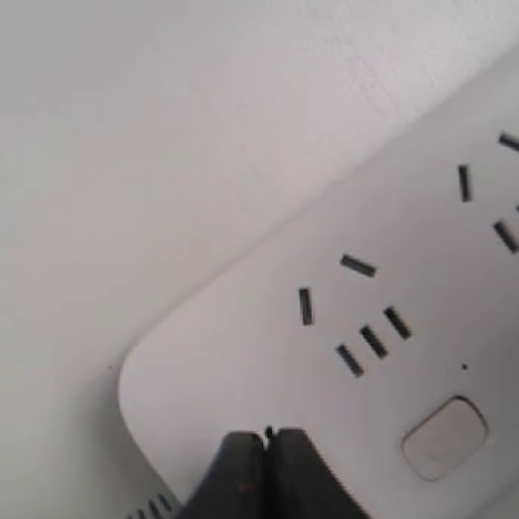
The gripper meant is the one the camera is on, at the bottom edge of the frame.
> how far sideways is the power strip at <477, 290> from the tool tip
4.4 cm to the right to line up with the power strip at <477, 290>.
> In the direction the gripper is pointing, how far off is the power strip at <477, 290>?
4.3 cm from the fingertips.
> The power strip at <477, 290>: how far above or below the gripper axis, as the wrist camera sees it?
Estimate: 2.4 cm up.
